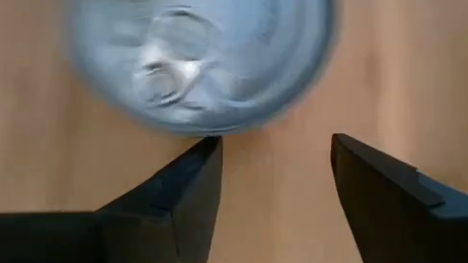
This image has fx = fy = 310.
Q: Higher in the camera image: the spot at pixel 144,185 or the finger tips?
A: the finger tips
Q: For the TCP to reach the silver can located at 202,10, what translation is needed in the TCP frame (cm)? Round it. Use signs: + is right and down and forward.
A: [-3, -5, 1]
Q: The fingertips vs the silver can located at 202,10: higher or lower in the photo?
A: lower
